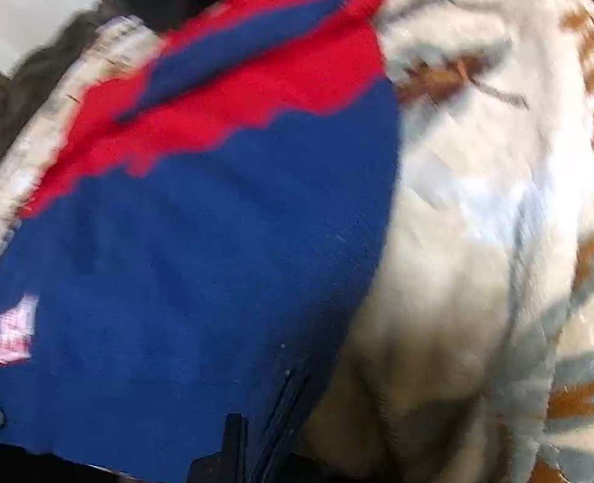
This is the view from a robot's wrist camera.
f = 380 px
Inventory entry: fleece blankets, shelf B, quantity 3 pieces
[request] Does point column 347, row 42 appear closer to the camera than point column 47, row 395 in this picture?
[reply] no
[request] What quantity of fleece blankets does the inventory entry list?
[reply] 3 pieces
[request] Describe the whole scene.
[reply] A piece of cloth, mostly blue with red toward the top, is spread over a pale patterned blanket. A small pink and white patch shows at the left edge, and dark parts of a gripper reach in from the bottom. The image is somewhat blurry.
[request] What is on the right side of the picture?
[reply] It is a soft, cream-colored blanket with a leaf-like pattern.
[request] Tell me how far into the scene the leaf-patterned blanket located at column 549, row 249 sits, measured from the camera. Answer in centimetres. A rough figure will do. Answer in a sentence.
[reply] The distance from the camera to the leaf-patterned blanket located at column 549, row 249 is 9 cm.
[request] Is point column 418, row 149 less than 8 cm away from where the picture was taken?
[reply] no
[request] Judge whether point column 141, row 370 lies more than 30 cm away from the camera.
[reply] no
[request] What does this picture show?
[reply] A blue and red piece of fabric lies on a cream blanket with a leafy pattern, with dark gripper parts at the bottom edge.
